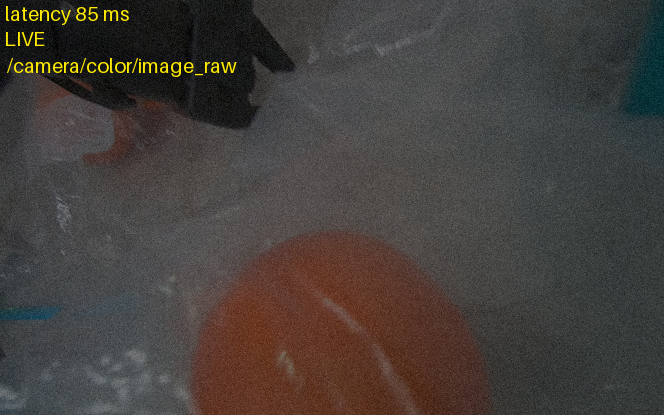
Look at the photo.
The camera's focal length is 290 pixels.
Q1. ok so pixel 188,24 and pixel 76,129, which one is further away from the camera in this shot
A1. Pixel 76,129

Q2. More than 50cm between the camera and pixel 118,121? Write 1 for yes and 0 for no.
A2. 0

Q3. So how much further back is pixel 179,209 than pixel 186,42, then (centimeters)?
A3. 9.8cm

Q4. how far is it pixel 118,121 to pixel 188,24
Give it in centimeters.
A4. 16.9cm

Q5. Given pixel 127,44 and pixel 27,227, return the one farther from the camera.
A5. Pixel 27,227

